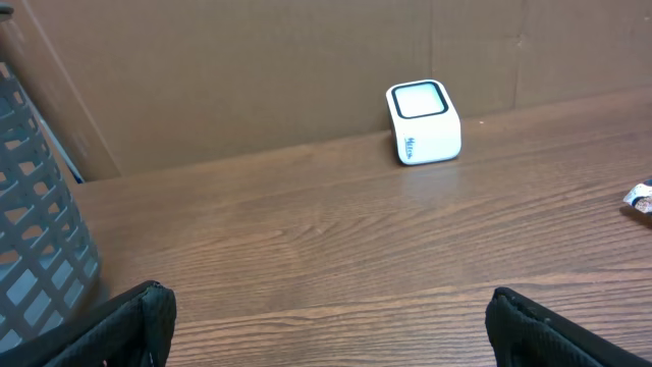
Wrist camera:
Should the jaws be shifted right to match up with the grey basket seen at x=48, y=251? Answer yes or no. no
How much farther forward along the approach axis is the grey basket than the fingertips? Round it. 6 inches
